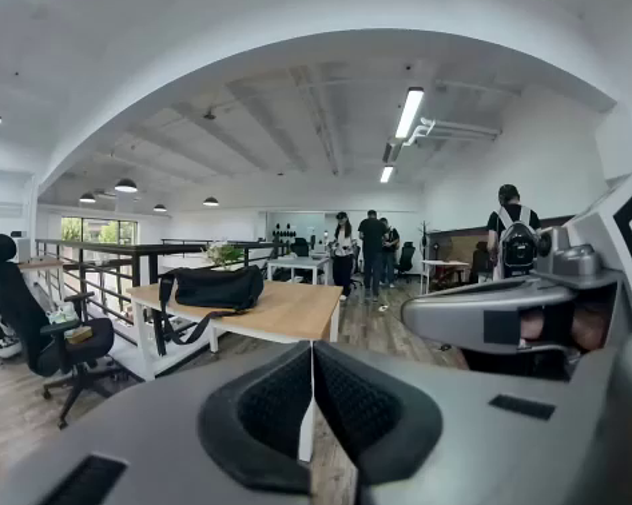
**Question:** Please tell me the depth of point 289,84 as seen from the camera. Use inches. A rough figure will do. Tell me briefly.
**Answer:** In this image, the depth of point 289,84 is roughly 102 in.

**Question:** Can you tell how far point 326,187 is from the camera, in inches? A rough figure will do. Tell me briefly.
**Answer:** The distance between the lens and point 326,187 is 225 in.

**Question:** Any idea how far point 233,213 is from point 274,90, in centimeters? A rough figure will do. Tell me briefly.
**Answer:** The estimated distance from point 274,90 to point 233,213 is 392 cm.

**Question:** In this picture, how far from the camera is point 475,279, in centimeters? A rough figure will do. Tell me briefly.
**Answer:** Along the camera's viewing axis, point 475,279 is 290 cm out.

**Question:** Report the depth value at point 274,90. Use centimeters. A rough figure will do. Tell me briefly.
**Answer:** From the lens, point 274,90 is about 257 cm away.

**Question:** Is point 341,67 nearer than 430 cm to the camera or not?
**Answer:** yes

